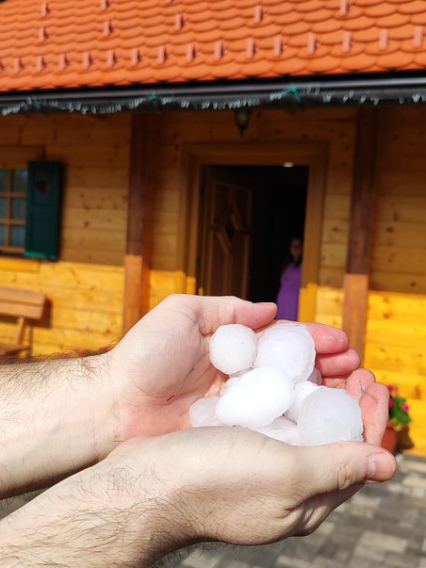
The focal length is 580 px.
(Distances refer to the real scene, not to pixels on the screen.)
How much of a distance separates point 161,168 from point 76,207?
4.07 feet

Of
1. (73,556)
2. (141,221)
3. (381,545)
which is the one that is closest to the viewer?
(73,556)

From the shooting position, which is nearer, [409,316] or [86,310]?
[409,316]

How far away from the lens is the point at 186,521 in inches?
51.3

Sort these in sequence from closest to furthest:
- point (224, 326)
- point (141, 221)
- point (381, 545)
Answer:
point (224, 326) → point (381, 545) → point (141, 221)

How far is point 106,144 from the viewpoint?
7.12 m

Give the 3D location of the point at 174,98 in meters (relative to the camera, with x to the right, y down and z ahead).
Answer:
(-0.34, -1.65, 5.28)

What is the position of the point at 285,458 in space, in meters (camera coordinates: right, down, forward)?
(0.16, 0.39, 1.30)

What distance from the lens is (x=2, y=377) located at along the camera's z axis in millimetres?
2133

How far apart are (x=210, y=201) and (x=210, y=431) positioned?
5.89 metres

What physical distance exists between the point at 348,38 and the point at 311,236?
1984 mm

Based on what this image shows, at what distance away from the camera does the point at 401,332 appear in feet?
18.7

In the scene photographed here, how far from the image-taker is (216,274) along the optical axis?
7.49 metres

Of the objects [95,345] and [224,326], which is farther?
[95,345]

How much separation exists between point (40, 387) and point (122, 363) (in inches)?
11.6

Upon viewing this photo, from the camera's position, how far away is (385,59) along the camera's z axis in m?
4.58

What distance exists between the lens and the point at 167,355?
2024 millimetres

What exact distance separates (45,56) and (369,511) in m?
5.37

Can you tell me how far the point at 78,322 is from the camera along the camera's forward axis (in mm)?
7381

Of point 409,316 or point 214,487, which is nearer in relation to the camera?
point 214,487

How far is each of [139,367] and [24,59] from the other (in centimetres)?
533

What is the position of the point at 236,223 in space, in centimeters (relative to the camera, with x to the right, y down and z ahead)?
(32, -82, 798)

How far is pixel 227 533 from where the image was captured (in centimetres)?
131
